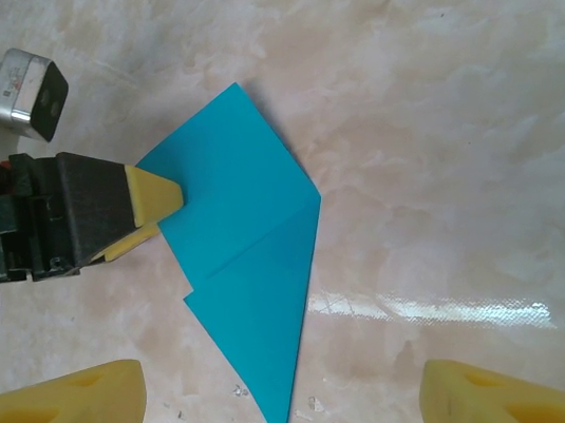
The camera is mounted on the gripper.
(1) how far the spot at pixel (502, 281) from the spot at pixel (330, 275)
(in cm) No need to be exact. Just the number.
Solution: 8
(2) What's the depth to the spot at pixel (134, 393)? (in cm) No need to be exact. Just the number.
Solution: 9
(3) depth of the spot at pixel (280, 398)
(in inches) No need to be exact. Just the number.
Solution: 9
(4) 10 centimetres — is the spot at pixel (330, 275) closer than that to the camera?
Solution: nope
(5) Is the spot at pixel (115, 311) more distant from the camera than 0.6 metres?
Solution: nope
